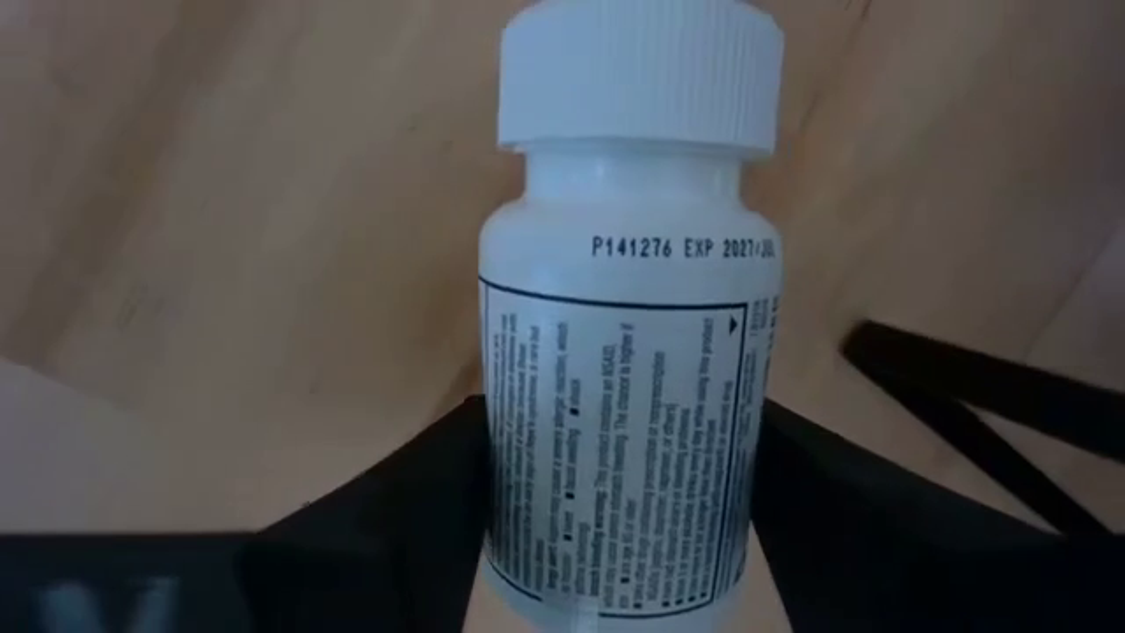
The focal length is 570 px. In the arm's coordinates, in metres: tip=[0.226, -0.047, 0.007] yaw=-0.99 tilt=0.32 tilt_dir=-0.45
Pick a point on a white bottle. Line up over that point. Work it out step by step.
White bottle: pixel (630, 261)
Where the gripper would land: (619, 420)
Gap right in the picture ~ -0.011 m
Gap up in the picture ~ 0.033 m
Picture right, in the arm's axes = (cos(yaw), sin(yaw)) = (cos(-0.99), sin(-0.99)) = (0.549, -0.836)
Picture up, in the arm's axes = (-sin(yaw), cos(yaw)) = (0.836, 0.549)
Move = gap right * picture right + gap up * picture up = -0.011 * (0.549, -0.836) + 0.033 * (0.836, 0.549) = (0.022, 0.027) m
New position = tip + move = (0.226, -0.047) + (0.022, 0.027) = (0.248, -0.020) m
Length of the move = sqrt(0.022**2 + 0.027**2) = 0.035 m
Lined up before the move (within 0.02 m)? 0.035 >= 0.02, so no
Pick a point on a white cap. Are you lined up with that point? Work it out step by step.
White cap: pixel (623, 69)
Where the gripper would land: (619, 420)
Gap right in the picture ~ -0.010 m
Gap up in the picture ~ 0.057 m
Picture right, in the arm's axes = (cos(yaw), sin(yaw)) = (cos(-0.99), sin(-0.99)) = (0.549, -0.836)
Picture up, in the arm's axes = (-sin(yaw), cos(yaw)) = (0.836, 0.549)
Move = gap right * picture right + gap up * picture up = -0.010 * (0.549, -0.836) + 0.057 * (0.836, 0.549) = (0.042, 0.040) m
New position = tip + move = (0.226, -0.047) + (0.042, 0.040) = (0.268, -0.007) m
Length of the move = sqrt(0.042**2 + 0.040**2) = 0.058 m
Lined up (within 0.02 m)? 0.058 >= 0.02, so no
